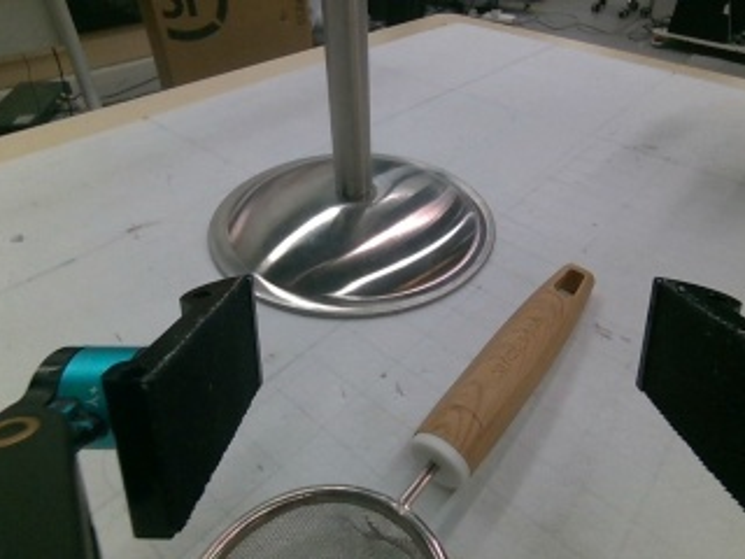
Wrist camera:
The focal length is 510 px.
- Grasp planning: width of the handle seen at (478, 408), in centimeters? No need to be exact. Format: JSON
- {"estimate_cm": 2}
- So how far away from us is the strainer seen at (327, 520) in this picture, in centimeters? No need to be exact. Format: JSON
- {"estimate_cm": 15}
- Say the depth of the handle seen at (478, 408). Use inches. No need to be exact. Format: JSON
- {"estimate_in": 6}
